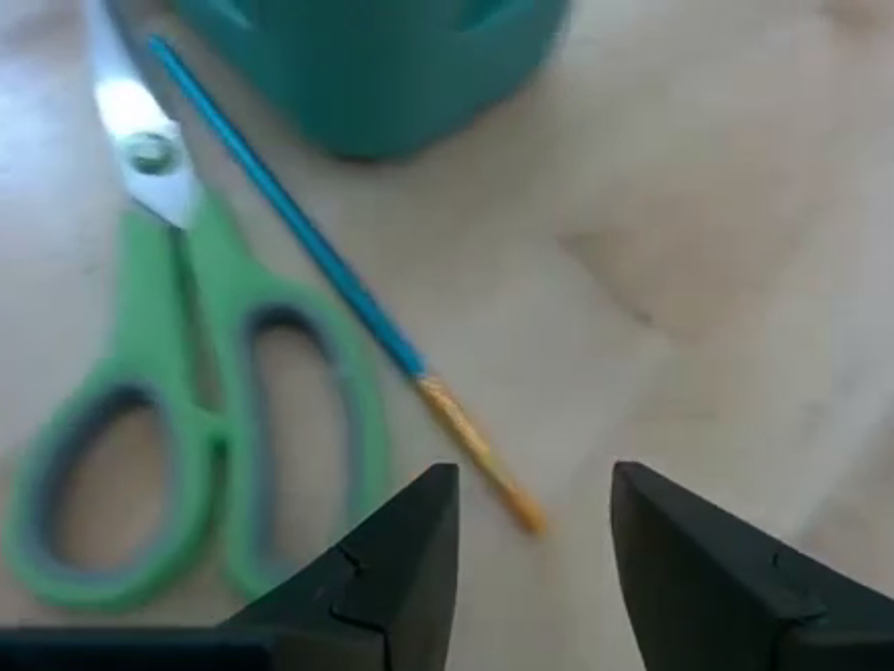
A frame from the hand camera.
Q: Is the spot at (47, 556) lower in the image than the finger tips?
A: Yes.
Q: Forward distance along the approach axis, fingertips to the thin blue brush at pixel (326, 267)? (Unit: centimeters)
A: Estimated 6.2 centimeters.
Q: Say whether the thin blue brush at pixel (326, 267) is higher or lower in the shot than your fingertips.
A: In the shot, the thin blue brush at pixel (326, 267) appears higher than the fingertips.
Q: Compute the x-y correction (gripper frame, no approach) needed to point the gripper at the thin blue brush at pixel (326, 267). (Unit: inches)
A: Shift 1.9 inches left and 1.0 inches up.
